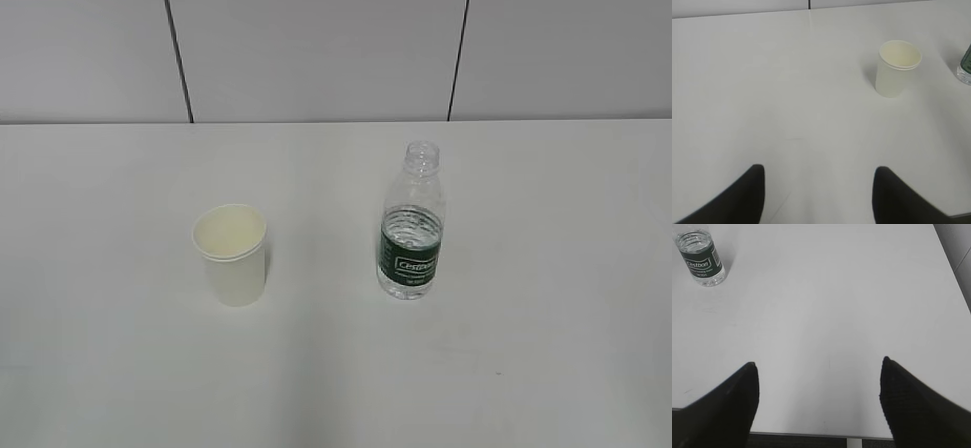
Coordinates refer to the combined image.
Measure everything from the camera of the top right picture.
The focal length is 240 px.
Looking at the image, how far left or right of the fingertips is the bottle @ (x=969, y=62)? Give it in millimeters. Answer in JSON. Positive means right.
Answer: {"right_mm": 257}
Should the jaws be shifted right to match up with the paper cup @ (x=895, y=68)? Answer in JSON.
Answer: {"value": true}
Depth of the bottle @ (x=969, y=62) from the viewer? Give it in millimeters. Answer in JSON.
Answer: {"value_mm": 424}
How deep is the paper cup @ (x=895, y=68) relative to the fingertips, in the gripper's pointing direction? Give it in millimeters. Answer in JSON.
Answer: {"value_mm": 287}
